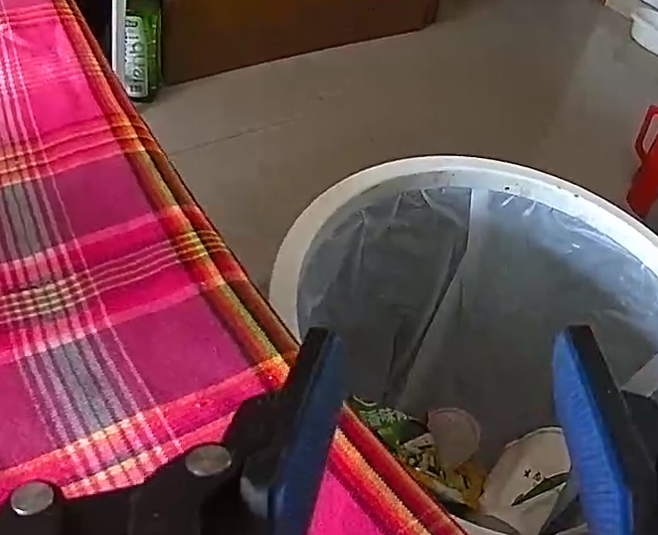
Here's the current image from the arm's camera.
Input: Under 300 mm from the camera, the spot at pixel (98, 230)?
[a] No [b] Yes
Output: b
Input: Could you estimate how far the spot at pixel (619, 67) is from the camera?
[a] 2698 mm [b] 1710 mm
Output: b
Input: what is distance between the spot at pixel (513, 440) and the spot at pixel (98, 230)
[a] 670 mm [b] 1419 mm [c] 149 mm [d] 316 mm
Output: d
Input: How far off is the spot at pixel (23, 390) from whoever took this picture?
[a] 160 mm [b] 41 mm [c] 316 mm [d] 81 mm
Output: a
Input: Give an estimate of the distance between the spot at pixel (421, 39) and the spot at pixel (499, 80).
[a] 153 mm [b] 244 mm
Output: b
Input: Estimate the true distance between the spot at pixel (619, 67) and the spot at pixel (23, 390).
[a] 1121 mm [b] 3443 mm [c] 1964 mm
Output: c
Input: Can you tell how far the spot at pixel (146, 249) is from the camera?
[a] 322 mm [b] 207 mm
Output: b
